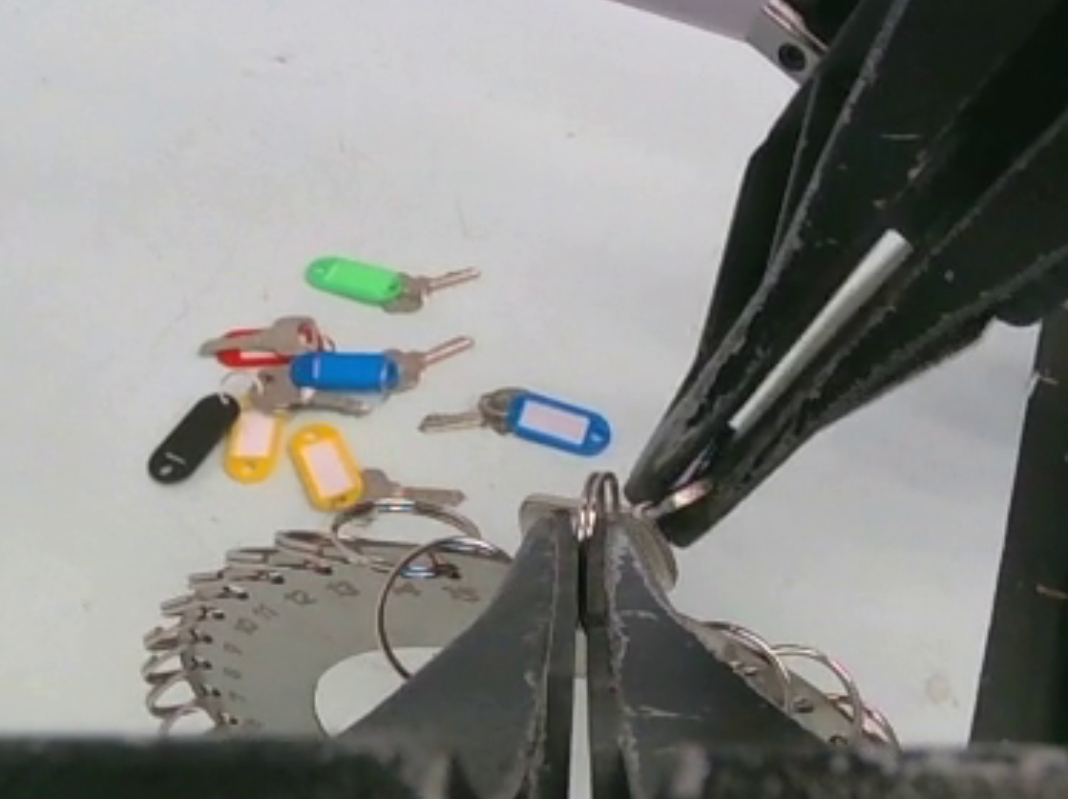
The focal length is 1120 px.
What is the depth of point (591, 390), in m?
0.526
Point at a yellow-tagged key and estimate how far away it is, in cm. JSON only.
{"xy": [327, 468], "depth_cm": 47.6}
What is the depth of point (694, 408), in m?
0.166
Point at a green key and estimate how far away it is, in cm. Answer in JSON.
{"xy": [359, 282], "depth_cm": 54.8}
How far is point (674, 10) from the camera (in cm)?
82.1
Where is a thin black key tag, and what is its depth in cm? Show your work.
Position in the image: (204, 425)
Edge pixels: (154, 478), (233, 399)
Apparent span = sqrt((233 - 154)^2 + (478 - 399)^2) = 112 px
Actual span: about 4.7 cm
Distance = focal length * actual span / apparent span = 1120 * 4.7 / 112 = 47.0 cm
